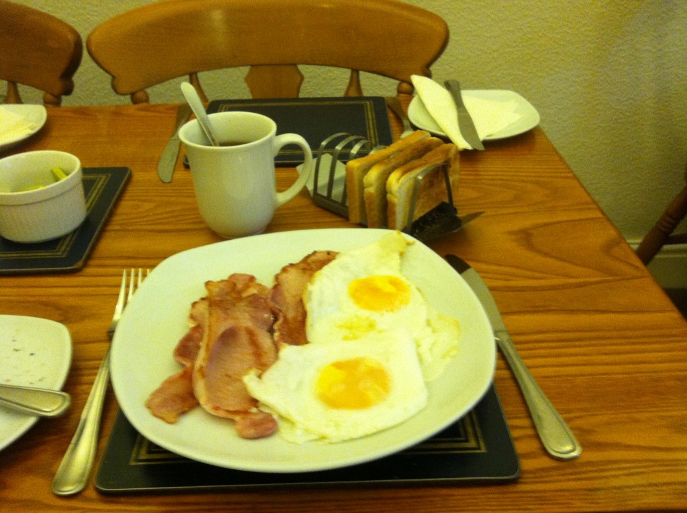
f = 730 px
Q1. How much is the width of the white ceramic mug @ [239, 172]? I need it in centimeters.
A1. About 11.1 centimeters

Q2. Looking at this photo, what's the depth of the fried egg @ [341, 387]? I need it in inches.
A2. About 19.7 inches

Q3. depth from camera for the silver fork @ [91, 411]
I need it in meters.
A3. About 0.498 meters

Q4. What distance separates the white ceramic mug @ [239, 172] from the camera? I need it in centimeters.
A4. About 63.2 centimeters

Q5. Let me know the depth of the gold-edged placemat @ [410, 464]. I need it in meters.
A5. About 0.464 meters

